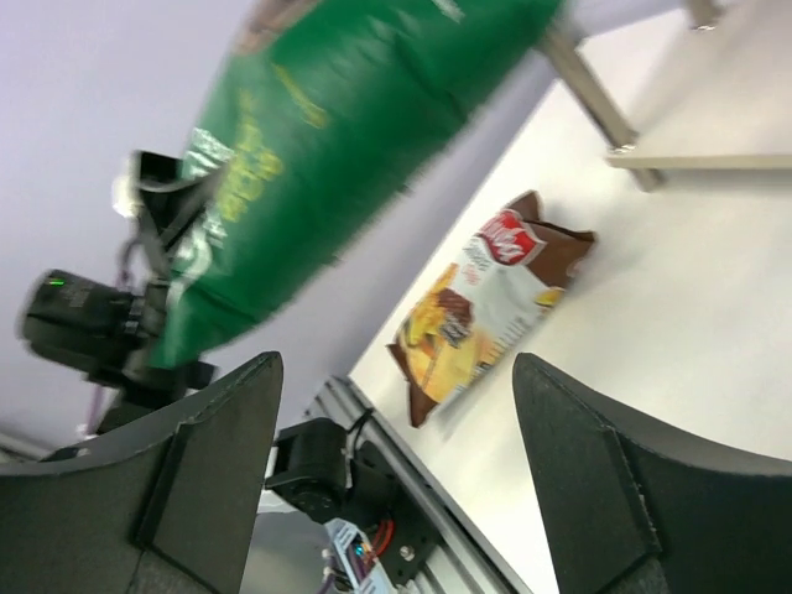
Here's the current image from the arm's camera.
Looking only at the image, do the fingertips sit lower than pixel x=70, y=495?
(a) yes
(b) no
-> b
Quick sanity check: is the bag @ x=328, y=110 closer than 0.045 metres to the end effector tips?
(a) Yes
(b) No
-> b
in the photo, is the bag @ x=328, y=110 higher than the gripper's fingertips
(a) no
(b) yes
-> b
